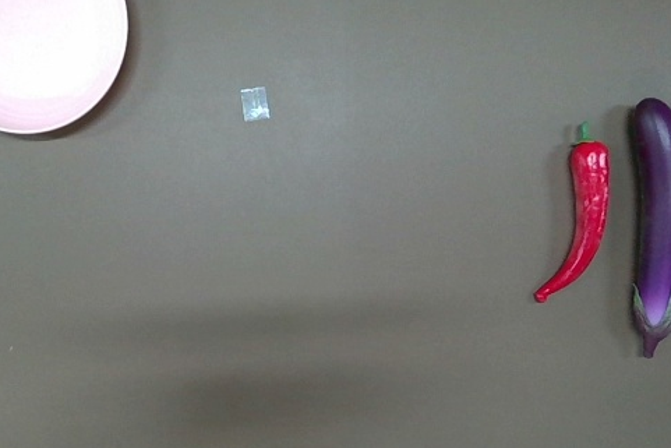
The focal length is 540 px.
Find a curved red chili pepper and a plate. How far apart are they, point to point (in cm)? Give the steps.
Curved red chili pepper: at (589, 159), depth ≈ 50.3 cm
Plate: at (18, 14), depth ≈ 50.5 cm
Offset in the image plane ≈ 55.3 cm
Depth offset = 50.5 − 50.3 = 0.2 cm
Total distance = √(offset in the image plane² + depth offset²) = √(55.3² + 0.2²) = 55.3 cm
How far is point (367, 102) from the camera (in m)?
0.520
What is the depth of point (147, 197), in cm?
53.3
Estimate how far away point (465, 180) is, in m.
0.529
